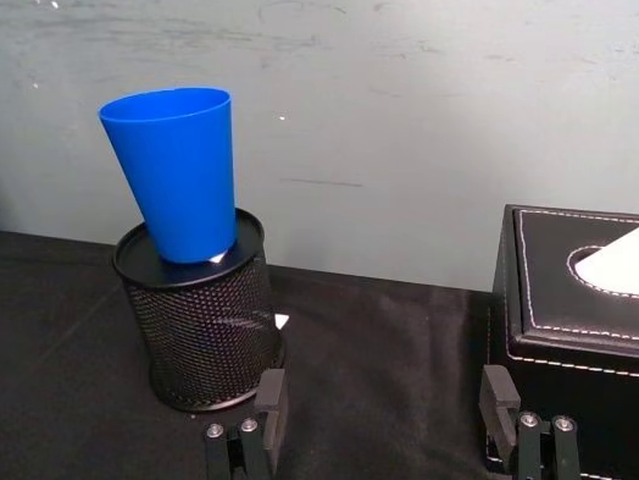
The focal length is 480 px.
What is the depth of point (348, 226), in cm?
69.8
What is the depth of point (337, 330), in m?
0.346
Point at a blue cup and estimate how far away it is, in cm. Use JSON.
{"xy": [179, 172], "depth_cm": 22.4}
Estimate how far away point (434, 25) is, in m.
0.527
